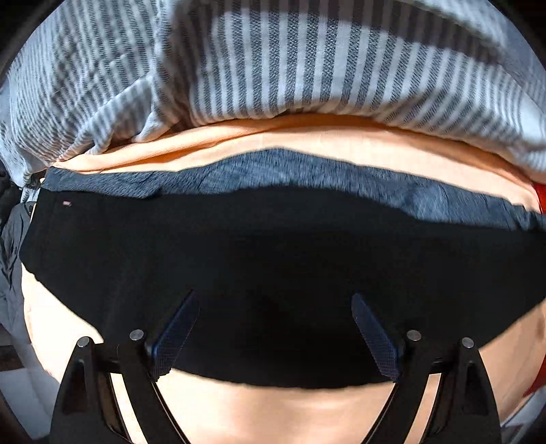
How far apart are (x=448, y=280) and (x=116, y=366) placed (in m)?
0.228

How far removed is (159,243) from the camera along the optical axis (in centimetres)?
18.7

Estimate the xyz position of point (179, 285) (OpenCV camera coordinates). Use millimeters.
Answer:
(-85, 48, 171)

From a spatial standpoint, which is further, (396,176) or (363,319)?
(396,176)

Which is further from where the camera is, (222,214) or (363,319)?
(222,214)

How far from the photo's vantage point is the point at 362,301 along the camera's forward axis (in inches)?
3.74

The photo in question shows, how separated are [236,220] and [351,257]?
10.1cm

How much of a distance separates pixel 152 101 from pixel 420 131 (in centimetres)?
27.2

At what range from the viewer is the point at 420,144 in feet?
0.545

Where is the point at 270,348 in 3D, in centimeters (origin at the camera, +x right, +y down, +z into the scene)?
(-0.3, 9.1, 14.7)

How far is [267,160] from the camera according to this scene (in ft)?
0.610

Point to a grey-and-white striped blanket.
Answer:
(273, 61)

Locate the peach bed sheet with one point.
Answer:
(273, 410)

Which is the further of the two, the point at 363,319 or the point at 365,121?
the point at 365,121

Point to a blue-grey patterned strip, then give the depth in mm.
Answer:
[307, 174], 178 mm

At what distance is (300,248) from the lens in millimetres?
164

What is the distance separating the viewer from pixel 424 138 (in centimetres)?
16.6

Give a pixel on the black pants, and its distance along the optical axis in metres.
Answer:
(273,260), 0.165 metres

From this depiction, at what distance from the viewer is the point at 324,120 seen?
0.181 meters

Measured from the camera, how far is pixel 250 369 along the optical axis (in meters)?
0.145

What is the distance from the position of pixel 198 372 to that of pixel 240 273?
0.100 meters
